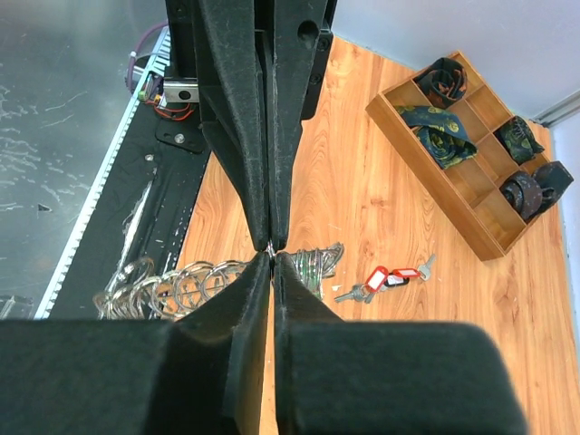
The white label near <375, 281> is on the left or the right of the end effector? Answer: Right.
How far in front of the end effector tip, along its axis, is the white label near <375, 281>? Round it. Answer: Around 7 inches.
